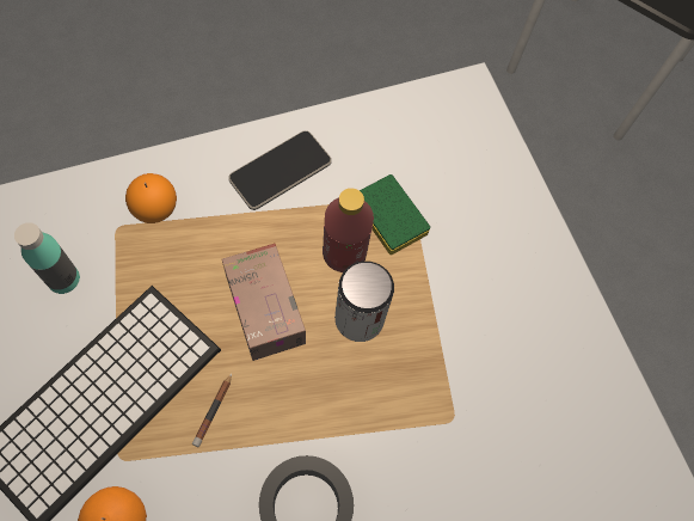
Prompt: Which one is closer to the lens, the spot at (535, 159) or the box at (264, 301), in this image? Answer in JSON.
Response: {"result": "box at (264, 301)"}

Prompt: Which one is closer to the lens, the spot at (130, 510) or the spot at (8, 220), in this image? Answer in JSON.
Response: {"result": "spot at (130, 510)"}

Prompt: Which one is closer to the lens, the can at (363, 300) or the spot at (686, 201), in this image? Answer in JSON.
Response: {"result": "can at (363, 300)"}

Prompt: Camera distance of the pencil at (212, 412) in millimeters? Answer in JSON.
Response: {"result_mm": 880}

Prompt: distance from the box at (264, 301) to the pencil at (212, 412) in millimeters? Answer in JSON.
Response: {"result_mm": 153}

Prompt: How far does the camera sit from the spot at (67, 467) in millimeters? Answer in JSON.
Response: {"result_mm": 838}

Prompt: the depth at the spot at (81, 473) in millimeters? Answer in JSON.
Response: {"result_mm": 834}

